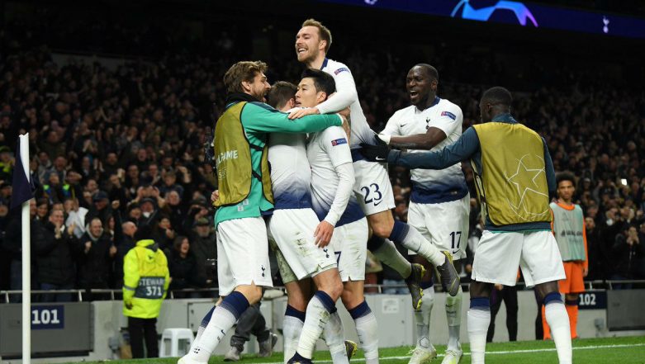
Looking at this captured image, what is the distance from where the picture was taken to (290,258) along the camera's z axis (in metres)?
7.36

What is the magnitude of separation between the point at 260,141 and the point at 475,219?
1053cm

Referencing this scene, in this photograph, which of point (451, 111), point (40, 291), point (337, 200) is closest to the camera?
point (337, 200)

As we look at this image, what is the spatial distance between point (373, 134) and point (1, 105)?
41.3 ft

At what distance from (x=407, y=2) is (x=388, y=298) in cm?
1085

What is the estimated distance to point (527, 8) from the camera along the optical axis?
89.6 feet

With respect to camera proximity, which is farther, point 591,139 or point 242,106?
point 591,139

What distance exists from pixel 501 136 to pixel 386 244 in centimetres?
151

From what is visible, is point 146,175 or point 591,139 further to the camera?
point 591,139

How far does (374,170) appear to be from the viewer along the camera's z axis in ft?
27.5

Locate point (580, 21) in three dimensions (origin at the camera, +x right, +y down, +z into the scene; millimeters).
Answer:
(7559, -4700, 28594)

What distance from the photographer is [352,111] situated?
8.34 metres

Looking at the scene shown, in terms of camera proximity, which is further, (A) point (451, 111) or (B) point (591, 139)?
(B) point (591, 139)

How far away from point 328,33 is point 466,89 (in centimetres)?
2249

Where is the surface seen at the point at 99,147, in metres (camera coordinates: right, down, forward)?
(-4.14, -0.64, 18.08)

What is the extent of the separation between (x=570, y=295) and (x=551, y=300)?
21.2 feet

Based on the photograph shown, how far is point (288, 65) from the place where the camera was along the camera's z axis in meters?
26.8

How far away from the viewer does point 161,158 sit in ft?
62.1

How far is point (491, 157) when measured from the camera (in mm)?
7691

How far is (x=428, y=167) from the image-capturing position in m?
7.99

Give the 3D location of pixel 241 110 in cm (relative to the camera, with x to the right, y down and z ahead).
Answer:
(-62, -55, 743)

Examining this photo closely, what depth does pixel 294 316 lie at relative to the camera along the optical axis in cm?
766

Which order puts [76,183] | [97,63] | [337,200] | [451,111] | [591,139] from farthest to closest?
[591,139] > [97,63] > [76,183] > [451,111] > [337,200]
